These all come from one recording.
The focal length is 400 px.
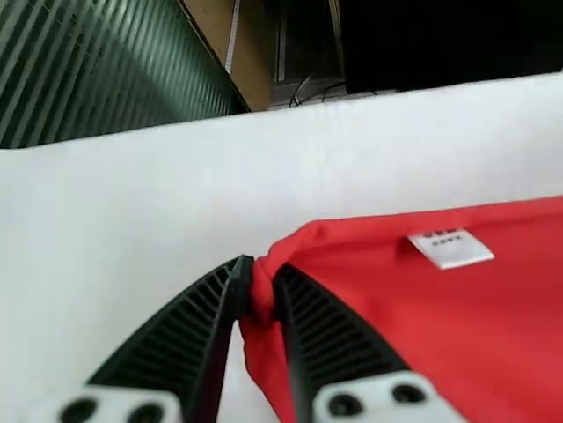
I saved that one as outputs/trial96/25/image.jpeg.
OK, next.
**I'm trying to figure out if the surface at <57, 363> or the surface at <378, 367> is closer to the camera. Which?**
surface at <378, 367>

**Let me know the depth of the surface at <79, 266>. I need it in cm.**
28.2

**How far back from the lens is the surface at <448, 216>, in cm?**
17.8

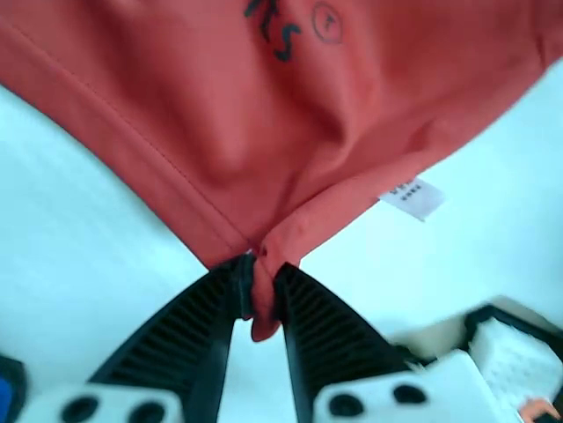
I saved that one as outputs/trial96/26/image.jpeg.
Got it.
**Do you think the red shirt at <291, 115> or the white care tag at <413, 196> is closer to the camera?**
red shirt

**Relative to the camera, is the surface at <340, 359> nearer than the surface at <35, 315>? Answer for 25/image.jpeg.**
yes

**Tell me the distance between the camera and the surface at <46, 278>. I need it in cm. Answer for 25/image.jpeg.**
28.4

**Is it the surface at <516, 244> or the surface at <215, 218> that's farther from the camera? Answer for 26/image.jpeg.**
surface at <516, 244>

